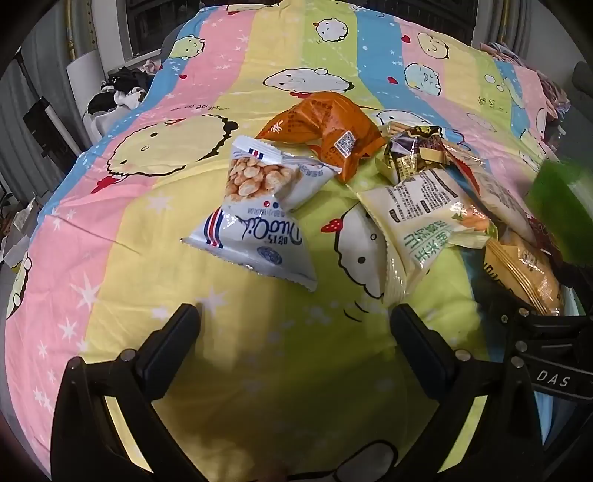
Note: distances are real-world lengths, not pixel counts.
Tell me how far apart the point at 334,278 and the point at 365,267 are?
0.061ft

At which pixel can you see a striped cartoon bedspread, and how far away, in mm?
(110, 259), 111 mm

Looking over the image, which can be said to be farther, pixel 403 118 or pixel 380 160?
pixel 403 118

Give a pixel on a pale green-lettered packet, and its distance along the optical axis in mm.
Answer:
[426,215], 112 mm

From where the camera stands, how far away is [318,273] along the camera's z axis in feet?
0.386

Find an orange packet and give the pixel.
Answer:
[326, 130]

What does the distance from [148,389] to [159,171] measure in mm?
174

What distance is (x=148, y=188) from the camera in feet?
0.496

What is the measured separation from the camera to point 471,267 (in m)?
0.118

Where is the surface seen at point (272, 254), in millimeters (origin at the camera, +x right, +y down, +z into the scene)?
(-11, 6, 105)

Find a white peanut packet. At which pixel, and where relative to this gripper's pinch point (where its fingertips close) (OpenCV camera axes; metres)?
[255,219], offset (-0.018, -0.045, -0.031)

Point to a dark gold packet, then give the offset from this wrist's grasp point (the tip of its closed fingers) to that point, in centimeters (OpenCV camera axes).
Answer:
[415,151], offset (7.9, -9.5, -0.2)

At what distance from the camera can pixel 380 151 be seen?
168 millimetres

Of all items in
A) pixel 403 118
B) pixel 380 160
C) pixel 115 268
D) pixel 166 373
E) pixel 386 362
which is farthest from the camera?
pixel 403 118

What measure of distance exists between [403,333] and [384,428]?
45 mm

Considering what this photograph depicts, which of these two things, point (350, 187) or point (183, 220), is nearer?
point (183, 220)

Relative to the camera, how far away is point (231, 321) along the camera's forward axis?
0.101 metres

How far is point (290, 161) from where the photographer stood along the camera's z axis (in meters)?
0.110

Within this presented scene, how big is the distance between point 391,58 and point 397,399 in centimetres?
59.6

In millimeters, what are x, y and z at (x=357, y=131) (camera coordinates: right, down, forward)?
(43, -80, 145)

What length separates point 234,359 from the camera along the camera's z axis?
3.53 inches

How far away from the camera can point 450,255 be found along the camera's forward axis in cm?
12.5
